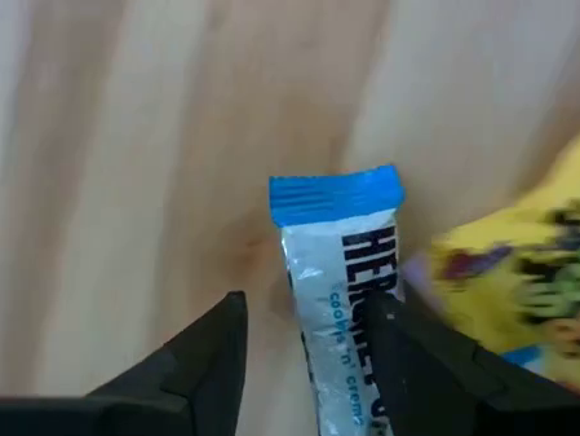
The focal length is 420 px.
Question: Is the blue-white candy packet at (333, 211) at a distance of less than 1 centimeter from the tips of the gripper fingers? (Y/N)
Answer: N.

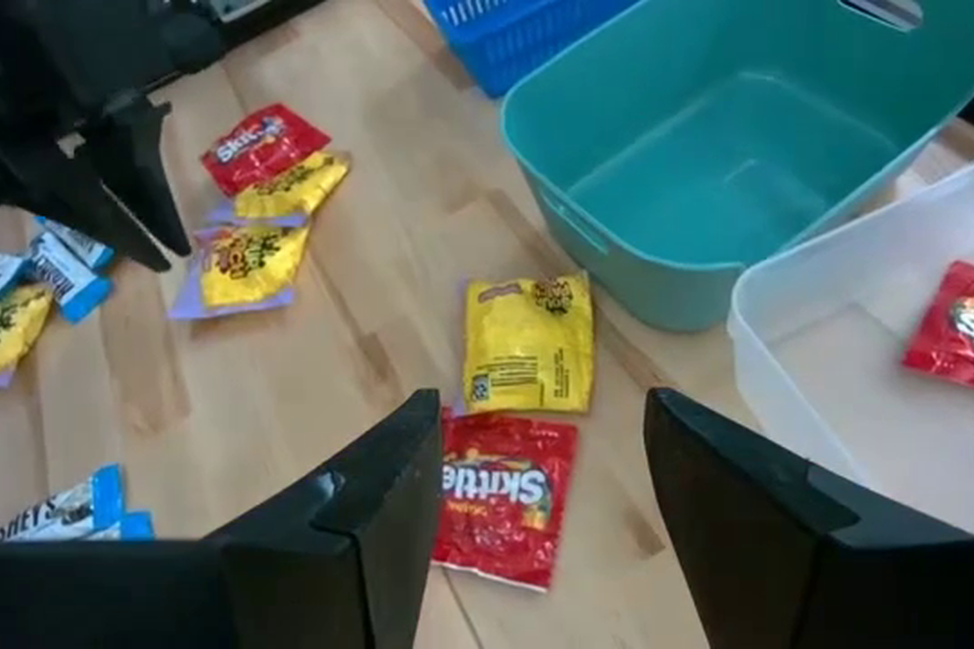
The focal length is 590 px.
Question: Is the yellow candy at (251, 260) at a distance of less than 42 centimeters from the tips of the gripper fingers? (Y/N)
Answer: Y.

